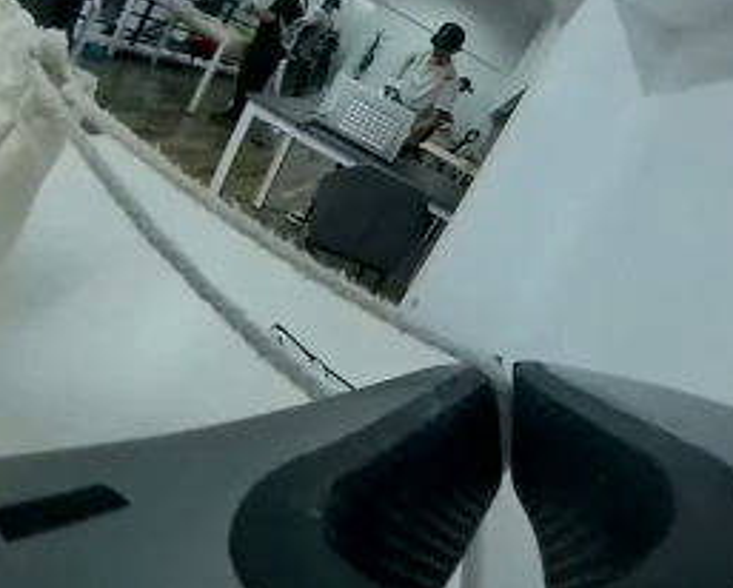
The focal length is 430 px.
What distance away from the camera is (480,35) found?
3957 mm

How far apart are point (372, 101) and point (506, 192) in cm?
136.8

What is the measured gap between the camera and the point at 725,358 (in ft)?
0.881

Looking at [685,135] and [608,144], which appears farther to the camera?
[608,144]

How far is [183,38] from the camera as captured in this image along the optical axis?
4807mm

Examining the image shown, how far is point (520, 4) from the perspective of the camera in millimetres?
3698

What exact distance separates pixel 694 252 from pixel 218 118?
435.0 cm

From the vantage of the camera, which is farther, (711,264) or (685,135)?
(685,135)

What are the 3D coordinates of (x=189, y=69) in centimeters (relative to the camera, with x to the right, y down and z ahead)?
(-235.0, -256.6, 496.5)

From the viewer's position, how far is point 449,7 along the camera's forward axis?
395.6 centimetres

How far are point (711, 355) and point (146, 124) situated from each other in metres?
3.512

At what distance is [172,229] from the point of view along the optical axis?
654 mm

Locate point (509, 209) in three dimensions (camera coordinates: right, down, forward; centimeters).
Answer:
(26.2, -15.0, 76.7)

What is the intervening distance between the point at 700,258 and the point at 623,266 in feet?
0.506

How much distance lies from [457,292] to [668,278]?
1.598 feet

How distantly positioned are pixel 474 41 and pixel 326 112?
3.039 m

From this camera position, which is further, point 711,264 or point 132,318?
point 132,318

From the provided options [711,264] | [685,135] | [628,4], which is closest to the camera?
[711,264]

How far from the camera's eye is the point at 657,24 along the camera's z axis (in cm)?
56.3

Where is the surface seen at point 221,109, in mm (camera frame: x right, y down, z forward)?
(-1576, -1765, 4258)

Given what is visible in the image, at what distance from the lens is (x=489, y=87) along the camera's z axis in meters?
4.098

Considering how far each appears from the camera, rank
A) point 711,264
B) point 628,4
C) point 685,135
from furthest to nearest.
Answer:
point 628,4
point 685,135
point 711,264

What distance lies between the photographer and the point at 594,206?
67.4 cm
